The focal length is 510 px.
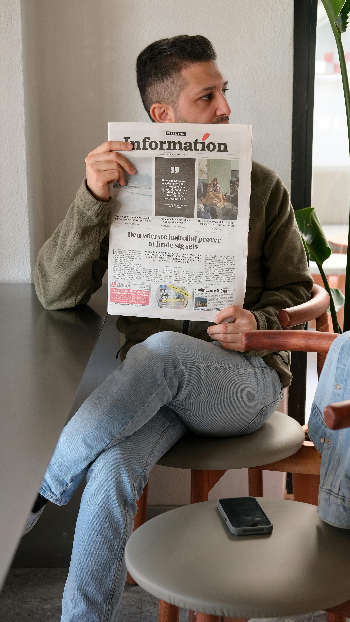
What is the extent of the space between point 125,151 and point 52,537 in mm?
1197

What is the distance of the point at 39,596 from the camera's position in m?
1.41

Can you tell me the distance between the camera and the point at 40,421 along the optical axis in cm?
57

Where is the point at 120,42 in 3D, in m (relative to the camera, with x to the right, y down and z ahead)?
(-0.16, -0.80, 1.51)

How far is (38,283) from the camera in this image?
3.80 feet

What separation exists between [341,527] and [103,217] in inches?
27.3

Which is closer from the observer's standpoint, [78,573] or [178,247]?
[78,573]

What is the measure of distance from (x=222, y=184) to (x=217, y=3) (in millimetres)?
835

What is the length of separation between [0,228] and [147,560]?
1.06 m

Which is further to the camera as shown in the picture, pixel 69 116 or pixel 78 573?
pixel 69 116

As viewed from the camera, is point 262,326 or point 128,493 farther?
point 262,326

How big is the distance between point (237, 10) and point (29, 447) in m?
1.45

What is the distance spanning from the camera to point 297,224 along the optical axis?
4.93ft

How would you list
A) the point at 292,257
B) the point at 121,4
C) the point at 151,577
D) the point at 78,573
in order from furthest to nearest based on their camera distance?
the point at 121,4, the point at 292,257, the point at 78,573, the point at 151,577

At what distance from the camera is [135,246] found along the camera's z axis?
1.03 metres

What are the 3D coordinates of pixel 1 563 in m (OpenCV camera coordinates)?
(-0.12, 0.17, 0.34)

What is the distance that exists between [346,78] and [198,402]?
95 cm

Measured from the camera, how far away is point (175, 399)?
94cm

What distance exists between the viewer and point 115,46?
1.51 m

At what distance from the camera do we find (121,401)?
0.87 meters

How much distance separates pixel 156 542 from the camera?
68cm

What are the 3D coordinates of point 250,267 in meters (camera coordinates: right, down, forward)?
(0.18, -0.11, 1.22)

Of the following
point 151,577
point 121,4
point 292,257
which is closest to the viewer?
point 151,577
